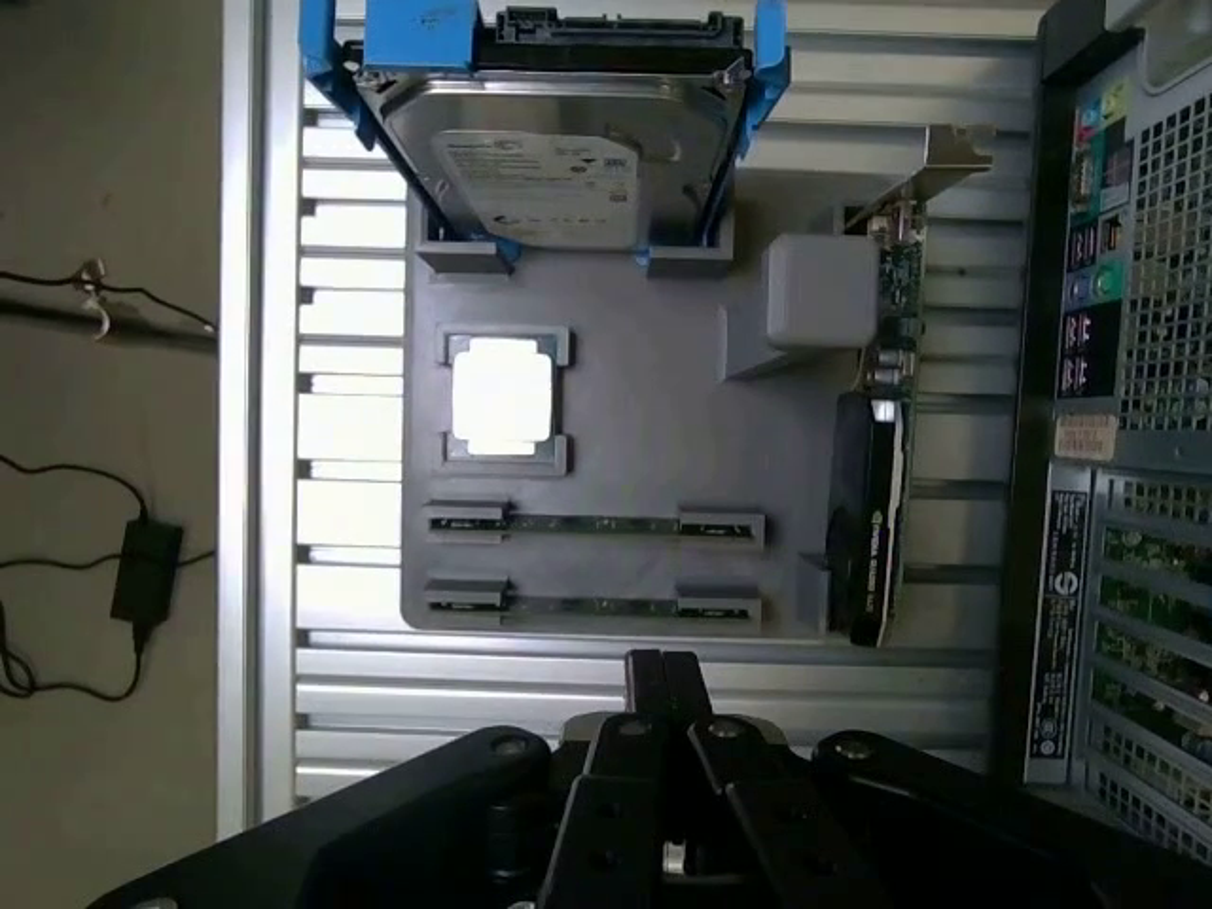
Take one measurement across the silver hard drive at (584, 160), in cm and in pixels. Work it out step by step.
Physical size ~ 9.9 cm
Edges: (404, 155), (728, 165)
Size in pixels = sqrt((728 - 404)**2 + (165 - 155)**2) = 324 px
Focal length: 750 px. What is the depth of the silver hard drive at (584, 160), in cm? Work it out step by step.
Depth = focal length * physical size / size in pixels = 750 * 9.9 / 324 = 22.9 cm
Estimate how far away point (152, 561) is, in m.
1.209
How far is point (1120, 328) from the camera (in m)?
0.279
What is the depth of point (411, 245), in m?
0.331
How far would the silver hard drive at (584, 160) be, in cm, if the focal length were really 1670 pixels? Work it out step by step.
Depth = focal length * physical size / size in pixels = 1670 * 9.9 / 324 = 51.0 cm
